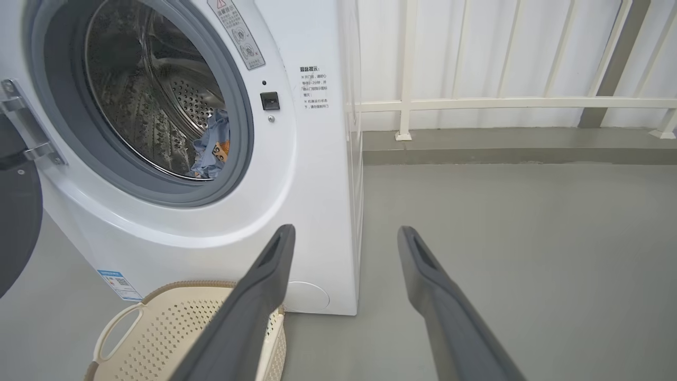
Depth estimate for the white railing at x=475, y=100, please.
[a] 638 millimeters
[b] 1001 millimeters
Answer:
b
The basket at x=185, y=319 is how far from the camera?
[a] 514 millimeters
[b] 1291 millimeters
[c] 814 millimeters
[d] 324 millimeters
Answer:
a
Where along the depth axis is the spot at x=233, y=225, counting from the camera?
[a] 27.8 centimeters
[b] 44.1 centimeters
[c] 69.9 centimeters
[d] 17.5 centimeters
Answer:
b
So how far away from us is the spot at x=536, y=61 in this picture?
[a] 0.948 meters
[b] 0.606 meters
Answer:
a
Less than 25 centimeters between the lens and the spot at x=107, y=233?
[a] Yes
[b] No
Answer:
b
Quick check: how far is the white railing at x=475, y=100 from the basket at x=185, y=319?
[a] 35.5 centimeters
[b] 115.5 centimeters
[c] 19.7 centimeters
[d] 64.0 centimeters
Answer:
b
